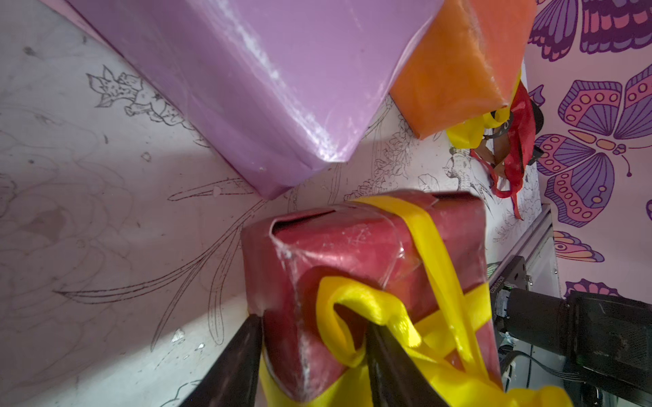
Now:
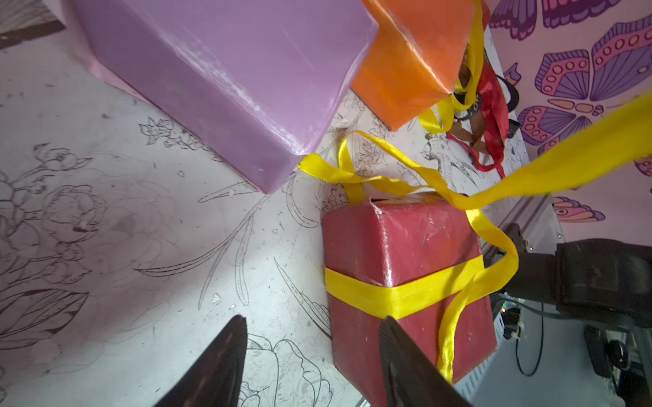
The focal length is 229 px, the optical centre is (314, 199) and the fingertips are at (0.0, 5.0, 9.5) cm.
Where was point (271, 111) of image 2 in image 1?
[296, 84]
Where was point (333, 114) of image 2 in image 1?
[378, 106]
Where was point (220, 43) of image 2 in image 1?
out of view
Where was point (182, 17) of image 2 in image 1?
out of view
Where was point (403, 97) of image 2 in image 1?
[445, 100]
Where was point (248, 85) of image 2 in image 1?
[264, 33]
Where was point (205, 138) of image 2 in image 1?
[187, 111]
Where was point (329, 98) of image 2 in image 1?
[379, 83]
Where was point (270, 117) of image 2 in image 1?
[293, 93]
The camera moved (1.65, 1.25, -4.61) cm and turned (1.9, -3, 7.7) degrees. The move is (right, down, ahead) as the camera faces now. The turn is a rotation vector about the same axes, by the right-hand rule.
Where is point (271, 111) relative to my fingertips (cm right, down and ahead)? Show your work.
Same point in image 1: (296, 84)
Lens distortion: small
Without the rotation = (296, 84) rotated by (-1.9, 3, -7.7) degrees = (294, 96)
Disparity in x = 294 - 271 = 23 px
Pixels from centre = 294 - 314 = -20 px
Depth = (focal length × move right - pixels from centre × move ahead) / disparity = (229 × 1.65 - (-20) × (-4.61)) / 23 = (377.85 - 92.2) / 23 = 285.65 / 23 = 12.4 cm
Right of the camera ≈ -2.3 cm
Down from the camera ≈ -4.5 cm
From the fingertips = (right, down, depth) - fingertips = (-2.3, -4.5, 12.4) - (0.0, 5.0, 9.5) = (-2.3, -9.5, 2.9) cm
Would the fingertips close on that exact spot? no
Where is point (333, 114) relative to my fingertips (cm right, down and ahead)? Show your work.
Same point in image 1: (378, 106)
Lens distortion: small
Without the rotation = (378, 106) rotated by (-1.9, 3, -7.7) degrees = (377, 105)
Disparity in x = 377 - 333 = 44 px
Pixels from centre = 377 - 314 = 63 px
Depth = (focal length × move right - pixels from centre × move ahead) / disparity = (229 × 1.65 - 63 × (-4.61)) / 44 = (377.85 - (-290.43)) / 44 = 668.28 / 44 = 15.2 cm
Right of the camera ≈ 1.2 cm
Down from the camera ≈ -5.3 cm
From the fingertips = (right, down, depth) - fingertips = (1.2, -5.3, 15.2) - (0.0, 5.0, 9.5) = (1.2, -10.3, 5.7) cm
Would the fingertips close on that exact spot? no
